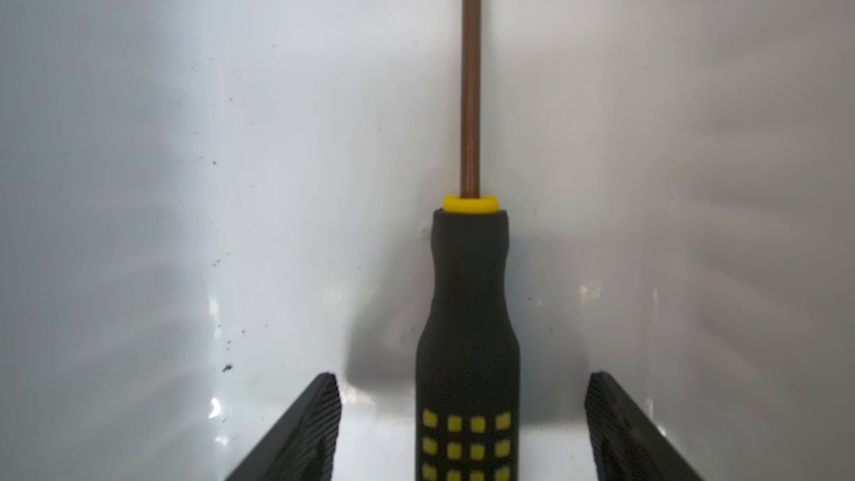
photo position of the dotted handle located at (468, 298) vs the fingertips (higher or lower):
higher
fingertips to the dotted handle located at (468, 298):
2.8 centimeters
